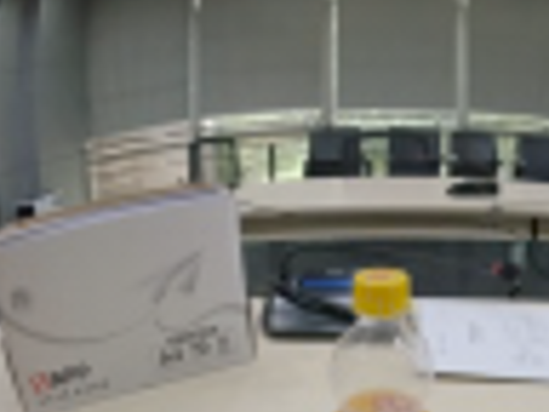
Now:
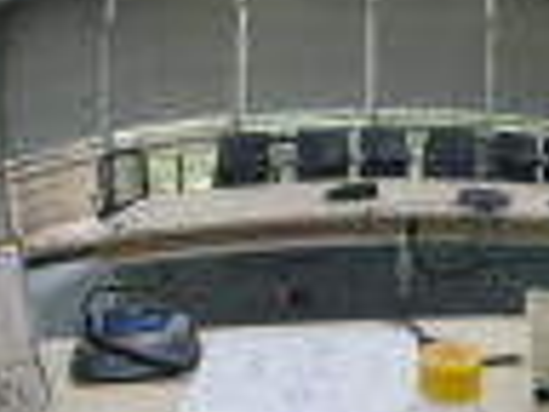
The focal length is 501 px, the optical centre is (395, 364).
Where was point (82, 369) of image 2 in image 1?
[277, 324]
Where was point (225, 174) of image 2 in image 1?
[316, 166]
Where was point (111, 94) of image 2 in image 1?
[201, 81]
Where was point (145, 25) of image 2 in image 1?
[235, 15]
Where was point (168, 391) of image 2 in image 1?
[386, 349]
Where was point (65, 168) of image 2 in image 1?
[150, 152]
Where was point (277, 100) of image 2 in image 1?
[368, 97]
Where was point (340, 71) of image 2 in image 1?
[431, 72]
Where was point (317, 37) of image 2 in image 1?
[408, 37]
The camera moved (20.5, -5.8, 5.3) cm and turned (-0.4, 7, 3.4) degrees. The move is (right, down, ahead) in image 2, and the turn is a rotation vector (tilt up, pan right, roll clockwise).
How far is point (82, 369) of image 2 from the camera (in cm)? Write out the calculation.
Same point in image 1: (277, 324)
Lens distortion: too large to triangulate
Depth by eye ≈ 62.6 cm
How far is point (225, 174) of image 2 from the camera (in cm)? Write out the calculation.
Same point in image 1: (316, 166)
Lens distortion: too large to triangulate
Depth by eye ≈ 427.1 cm
